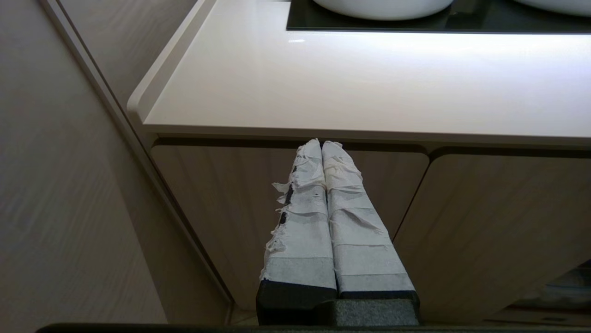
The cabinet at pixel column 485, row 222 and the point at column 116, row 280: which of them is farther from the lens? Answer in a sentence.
Between the cabinet at pixel column 485, row 222 and the point at column 116, row 280, the object deeper in the scene is the cabinet at pixel column 485, row 222.
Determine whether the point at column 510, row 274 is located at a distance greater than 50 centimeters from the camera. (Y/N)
Y
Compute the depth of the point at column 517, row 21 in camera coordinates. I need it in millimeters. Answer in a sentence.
Looking through the camera, the point at column 517, row 21 is about 587 millimeters away.
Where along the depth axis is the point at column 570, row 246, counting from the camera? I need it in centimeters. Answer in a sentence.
The point at column 570, row 246 lies at roughly 58.5 centimeters from the camera.
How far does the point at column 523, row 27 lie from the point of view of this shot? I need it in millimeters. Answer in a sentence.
Measured from the camera, the point at column 523, row 27 is 573 millimeters away.
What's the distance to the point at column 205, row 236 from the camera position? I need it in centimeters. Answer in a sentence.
In camera coordinates, the point at column 205, row 236 has a depth of 65.0 centimeters.
